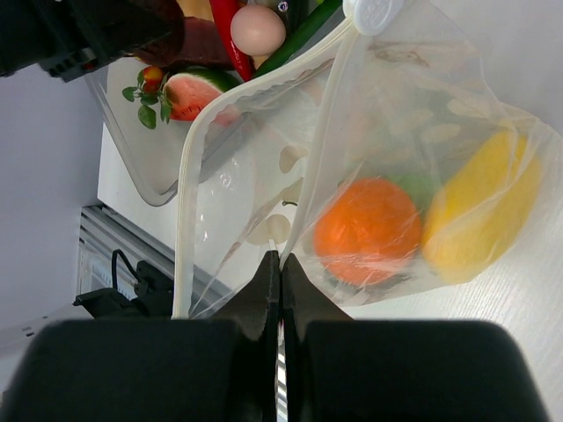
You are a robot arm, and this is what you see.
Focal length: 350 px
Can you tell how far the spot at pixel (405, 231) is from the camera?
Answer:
Maybe 271 mm.
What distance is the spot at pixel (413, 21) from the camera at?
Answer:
It's 309 mm away.
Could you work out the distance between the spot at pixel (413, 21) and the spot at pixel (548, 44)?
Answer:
I'd say 107 mm.
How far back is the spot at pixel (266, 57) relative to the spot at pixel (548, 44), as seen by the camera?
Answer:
The spot at pixel (266, 57) sits 99 mm further back.
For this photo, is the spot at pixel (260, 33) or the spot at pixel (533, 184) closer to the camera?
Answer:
The spot at pixel (533, 184) is nearer.
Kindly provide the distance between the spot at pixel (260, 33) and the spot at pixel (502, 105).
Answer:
Roughly 226 mm in a straight line.
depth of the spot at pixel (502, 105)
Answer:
Roughly 285 mm.
